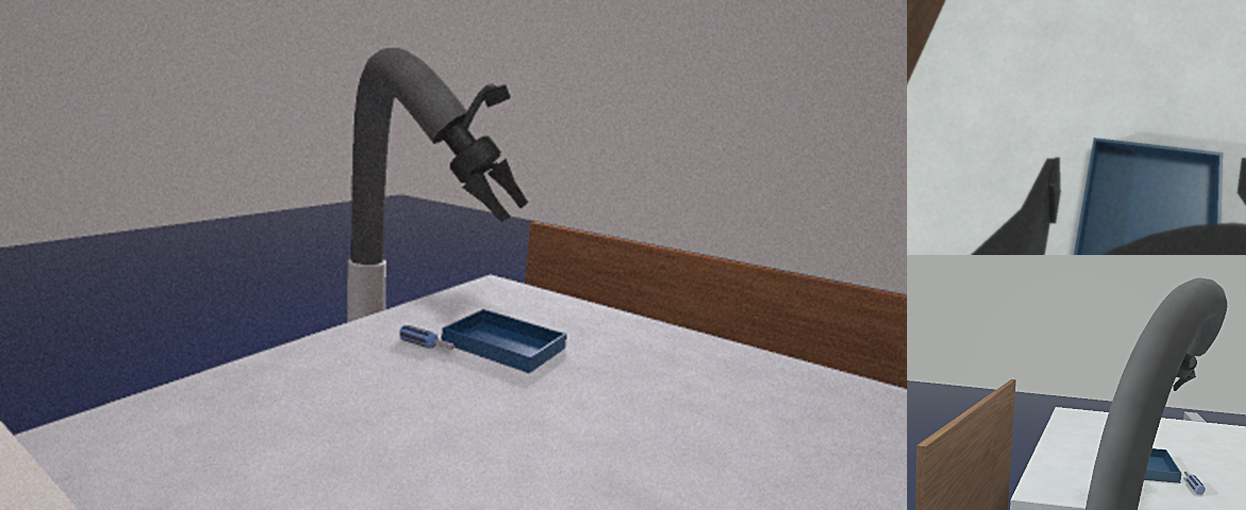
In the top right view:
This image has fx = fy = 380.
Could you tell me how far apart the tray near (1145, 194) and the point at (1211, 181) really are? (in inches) 2.7
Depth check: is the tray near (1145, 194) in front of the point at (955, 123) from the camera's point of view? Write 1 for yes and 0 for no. 1
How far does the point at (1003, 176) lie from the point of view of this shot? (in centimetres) 42.6
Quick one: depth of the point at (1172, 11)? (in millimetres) 468
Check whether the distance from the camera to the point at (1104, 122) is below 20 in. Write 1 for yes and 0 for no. 1
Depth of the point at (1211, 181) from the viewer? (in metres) 0.384
